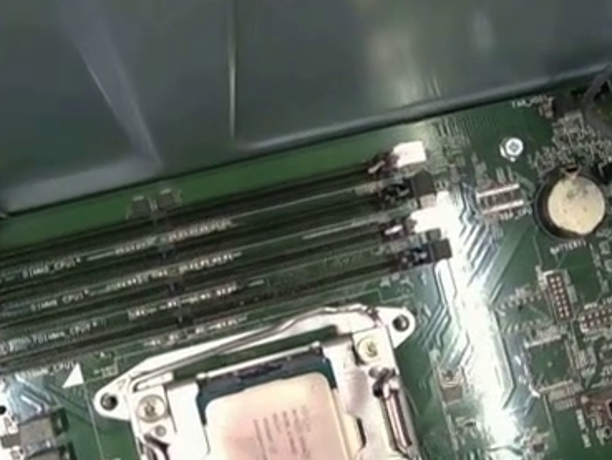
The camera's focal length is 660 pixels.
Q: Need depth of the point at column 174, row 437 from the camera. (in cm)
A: 19.4cm or so.
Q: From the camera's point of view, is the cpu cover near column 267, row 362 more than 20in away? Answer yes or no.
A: No.
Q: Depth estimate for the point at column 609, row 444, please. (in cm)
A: I'd estimate 21.4cm.
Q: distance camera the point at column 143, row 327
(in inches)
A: Its depth is about 7.9in.
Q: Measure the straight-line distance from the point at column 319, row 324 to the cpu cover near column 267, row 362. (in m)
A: Estimated: 0.020m.
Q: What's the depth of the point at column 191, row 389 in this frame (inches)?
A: About 7.7in.
